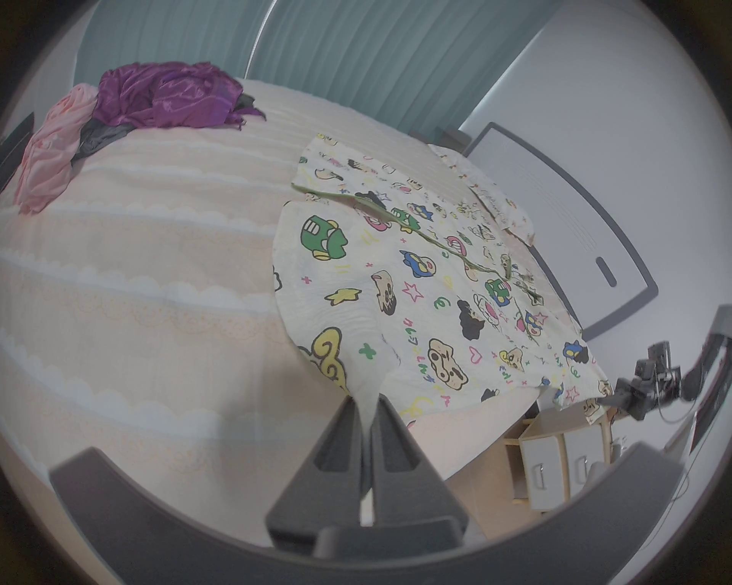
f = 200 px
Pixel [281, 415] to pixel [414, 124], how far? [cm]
194.7

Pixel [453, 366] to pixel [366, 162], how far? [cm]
39.3

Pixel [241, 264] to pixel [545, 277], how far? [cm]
111.4

